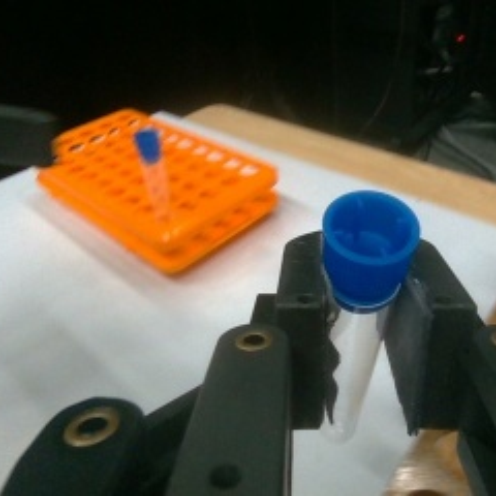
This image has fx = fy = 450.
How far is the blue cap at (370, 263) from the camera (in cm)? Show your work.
True size ≈ 2.2 cm
Edge pixels: (370, 191), (370, 308)
Apparent size = 308 - 191 = 117 px
Distance = focal length × true size / apparent size = 450 × 2.2 / 117 = 8.5 cm
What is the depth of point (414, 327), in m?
0.08
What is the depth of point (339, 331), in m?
0.09
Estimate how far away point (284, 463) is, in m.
0.05
